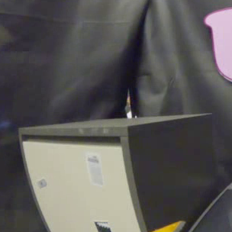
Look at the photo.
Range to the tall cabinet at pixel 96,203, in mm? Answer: 414 millimetres.
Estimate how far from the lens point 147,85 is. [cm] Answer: 88.0 centimetres.
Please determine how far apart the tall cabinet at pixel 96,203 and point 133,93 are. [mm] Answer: 573 millimetres.
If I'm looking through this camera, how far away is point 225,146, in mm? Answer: 749 millimetres.
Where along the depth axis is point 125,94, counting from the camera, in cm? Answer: 90.3 centimetres.
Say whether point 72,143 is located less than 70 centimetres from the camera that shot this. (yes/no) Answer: Yes.
